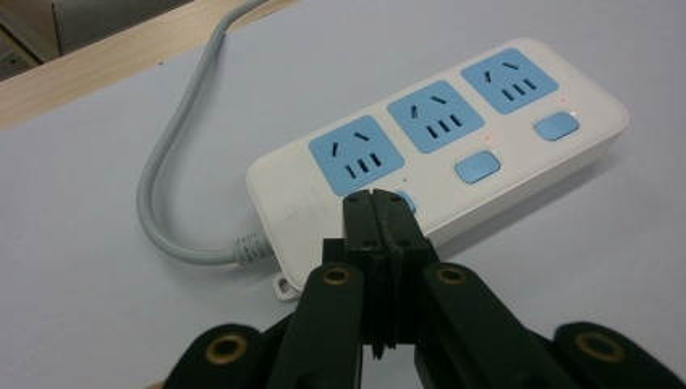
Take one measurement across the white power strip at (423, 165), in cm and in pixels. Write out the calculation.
Real span ≈ 16.4 cm
Opposite edges: (269, 238), (595, 85)
Span in the image = sqrt((595 - 269)^2 + (238 - 85)^2) = 360 px
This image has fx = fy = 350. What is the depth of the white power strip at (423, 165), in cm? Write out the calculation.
Distance from the camera = focal length * real span / span in the image = 350 * 16.4 / 360 = 15.9 cm
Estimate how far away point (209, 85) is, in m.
0.237
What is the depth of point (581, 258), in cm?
15.6
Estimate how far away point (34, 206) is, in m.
0.205
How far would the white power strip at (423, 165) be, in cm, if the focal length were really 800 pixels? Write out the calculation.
Distance from the camera = focal length * real span / span in the image = 800 * 16.4 / 360 = 36.4 cm
